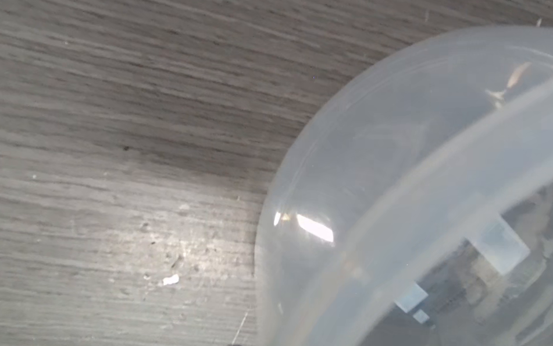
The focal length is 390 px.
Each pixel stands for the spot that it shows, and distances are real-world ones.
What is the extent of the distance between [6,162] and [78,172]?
2.1 centimetres

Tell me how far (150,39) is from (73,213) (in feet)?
0.19

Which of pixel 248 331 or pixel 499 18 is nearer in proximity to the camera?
pixel 499 18

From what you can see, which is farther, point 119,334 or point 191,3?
point 119,334

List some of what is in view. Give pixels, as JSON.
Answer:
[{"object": "round lunch box", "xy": [471, 151]}]

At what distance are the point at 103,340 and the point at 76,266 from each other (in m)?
0.03

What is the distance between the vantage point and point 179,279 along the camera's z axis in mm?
141

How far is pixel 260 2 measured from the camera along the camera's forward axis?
116 mm

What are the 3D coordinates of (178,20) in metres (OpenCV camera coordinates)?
(-0.029, -0.043, 0.112)

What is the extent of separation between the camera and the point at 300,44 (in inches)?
4.83

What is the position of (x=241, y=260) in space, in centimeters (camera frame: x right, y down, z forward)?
(-1.3, 2.9, 14.4)

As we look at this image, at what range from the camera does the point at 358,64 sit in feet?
0.42

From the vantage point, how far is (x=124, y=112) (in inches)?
4.61

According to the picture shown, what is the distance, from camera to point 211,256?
0.14 m

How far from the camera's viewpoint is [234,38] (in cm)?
11.7

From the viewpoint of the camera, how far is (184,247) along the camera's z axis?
0.449ft

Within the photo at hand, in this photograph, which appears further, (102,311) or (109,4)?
(102,311)
